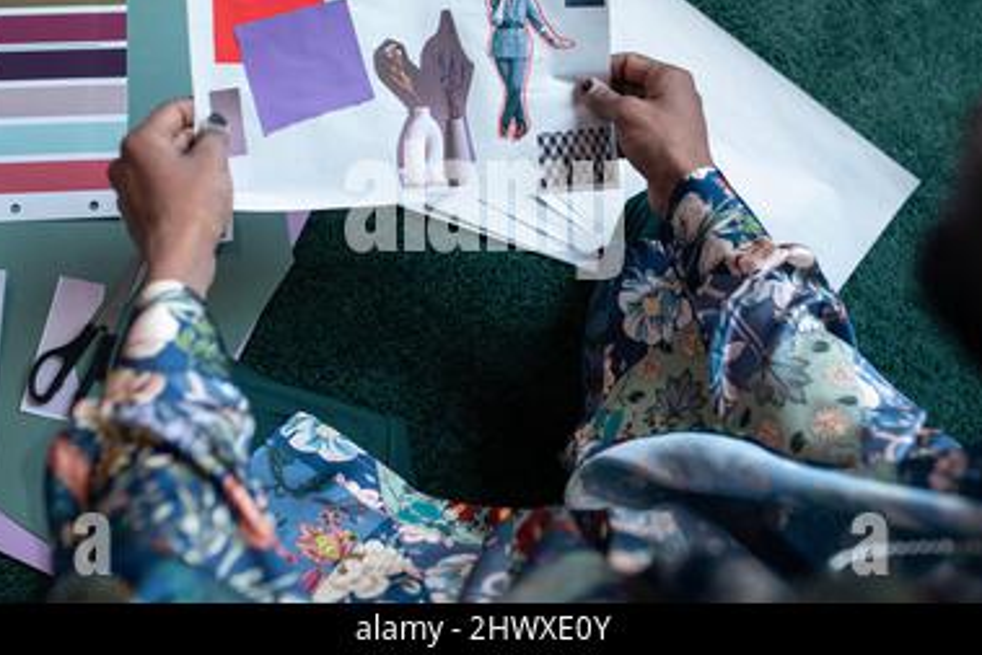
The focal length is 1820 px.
Prompt: Wider than 6 centimeters? I mean the purple paper square seen at (304, 63).
Response: yes

Prompt: Estimate the distance that separates the purple paper square seen at (304, 63) and the scissors seen at (84, 343). Report lengths in centimetres. Tell me briefly.
Response: Best guess: 28 centimeters.

